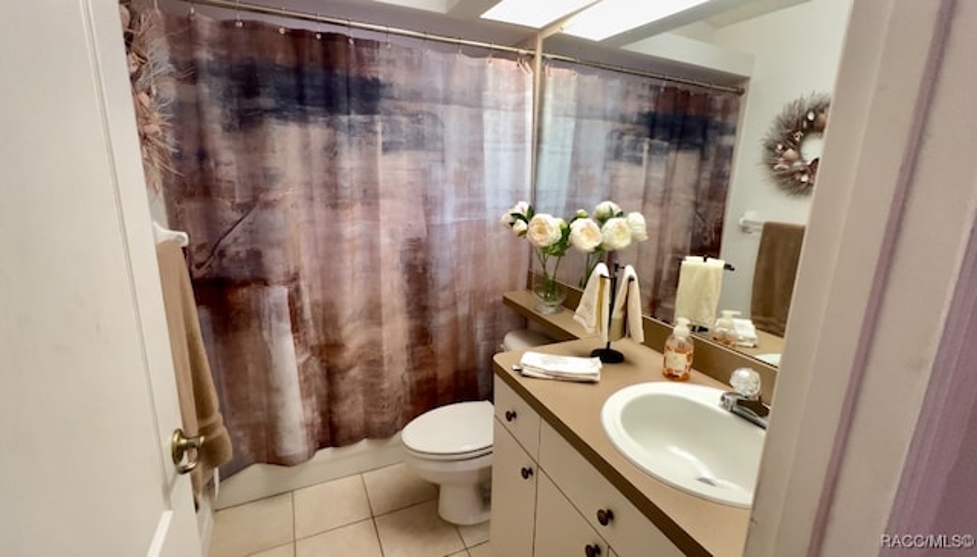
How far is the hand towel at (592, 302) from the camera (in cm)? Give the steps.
Edges: (598, 263), (591, 335)
True size ≈ 22.9 cm
Size in pixels = sqrt((598 - 591)^2 + (335 - 263)^2) = 72 px
Focal length ≈ 420 px
Depth = focal length * true size / size in pixels = 420 * 22.9 / 72 = 133.6 cm
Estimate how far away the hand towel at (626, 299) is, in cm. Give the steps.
Edges: (631, 264), (631, 340)
True size ≈ 23.0 cm
Size in pixels = 340 - 264 = 76 px
Depth = focal length * true size / size in pixels = 420 * 23.0 / 76 = 127.1 cm
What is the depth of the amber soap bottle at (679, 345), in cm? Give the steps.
Edges: (680, 318), (677, 381)
True size ≈ 18.2 cm
Size in pixels = sqrt((680 - 677)^2 + (381 - 318)^2) = 63 px
Depth = focal length * true size / size in pixels = 420 * 18.2 / 63 = 121.3 cm
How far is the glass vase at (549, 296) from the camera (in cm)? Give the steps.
Edges: (547, 274), (547, 314)
True size ≈ 17.4 cm
Size in pixels = 314 - 274 = 40 px
Depth = focal length * true size / size in pixels = 420 * 17.4 / 40 = 182.7 cm
